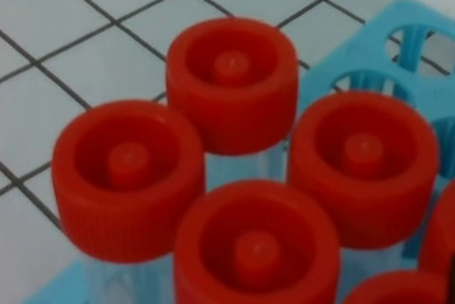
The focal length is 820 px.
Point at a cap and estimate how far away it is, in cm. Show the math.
Pixel: (256, 252)
Endpoints: (175, 274), (338, 274)
Apparent span = 338 - 175 = 163 px
Real span ≈ 2.6 cm
Depth = focal length * real span / apparent span = 820 * 2.6 / 163 = 13.1 cm
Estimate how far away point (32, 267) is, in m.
0.253
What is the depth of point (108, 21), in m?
0.345
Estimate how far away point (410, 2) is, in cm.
28.8
